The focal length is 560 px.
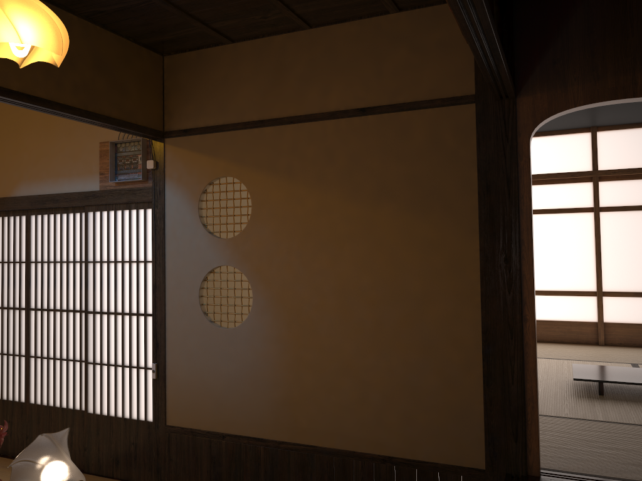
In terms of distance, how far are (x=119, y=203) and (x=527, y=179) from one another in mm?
2809

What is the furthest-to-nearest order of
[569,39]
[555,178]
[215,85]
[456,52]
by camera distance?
[555,178] → [215,85] → [456,52] → [569,39]

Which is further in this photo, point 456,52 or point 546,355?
point 546,355

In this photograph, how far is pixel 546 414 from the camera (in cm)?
394

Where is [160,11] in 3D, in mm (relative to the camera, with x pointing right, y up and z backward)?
(-937, 1242, -3240)

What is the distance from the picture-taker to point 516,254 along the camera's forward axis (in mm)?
2965

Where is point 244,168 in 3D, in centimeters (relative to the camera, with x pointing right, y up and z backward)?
(-50, 37, -366)

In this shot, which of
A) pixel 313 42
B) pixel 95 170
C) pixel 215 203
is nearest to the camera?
pixel 313 42

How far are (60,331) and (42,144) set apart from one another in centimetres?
148

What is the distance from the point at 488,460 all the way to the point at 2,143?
14.3 feet

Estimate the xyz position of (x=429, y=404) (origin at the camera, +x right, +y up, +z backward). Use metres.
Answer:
(0.61, -1.02, -3.13)

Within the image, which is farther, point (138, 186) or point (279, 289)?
point (138, 186)

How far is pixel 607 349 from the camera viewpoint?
6.27 meters

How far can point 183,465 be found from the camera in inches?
149

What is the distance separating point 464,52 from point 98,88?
2184mm

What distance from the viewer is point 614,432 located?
3555mm

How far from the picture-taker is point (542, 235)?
1073 centimetres

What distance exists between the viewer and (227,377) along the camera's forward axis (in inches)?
145

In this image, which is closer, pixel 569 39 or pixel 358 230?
pixel 569 39

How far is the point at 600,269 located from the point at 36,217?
19.6 feet

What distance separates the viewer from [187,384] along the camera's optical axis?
379cm

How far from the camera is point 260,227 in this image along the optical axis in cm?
360

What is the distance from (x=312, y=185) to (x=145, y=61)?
1473 millimetres
